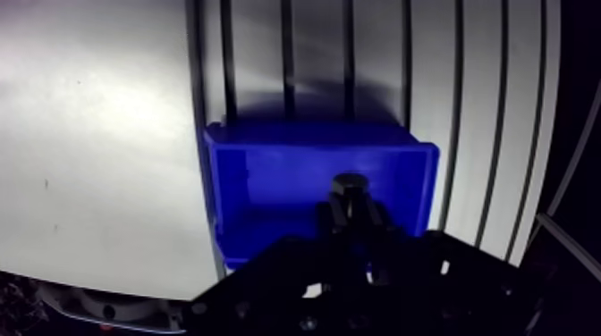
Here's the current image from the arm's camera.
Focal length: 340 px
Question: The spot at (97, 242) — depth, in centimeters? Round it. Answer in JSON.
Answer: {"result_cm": 33}

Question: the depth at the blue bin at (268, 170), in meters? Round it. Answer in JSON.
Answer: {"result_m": 0.30}

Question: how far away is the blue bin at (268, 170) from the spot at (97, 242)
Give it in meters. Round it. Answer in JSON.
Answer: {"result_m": 0.21}

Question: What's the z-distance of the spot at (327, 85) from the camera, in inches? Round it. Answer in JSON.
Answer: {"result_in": 11}

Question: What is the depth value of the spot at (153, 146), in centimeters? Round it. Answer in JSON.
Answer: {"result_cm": 29}

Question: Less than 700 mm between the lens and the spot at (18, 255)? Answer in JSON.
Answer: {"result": true}

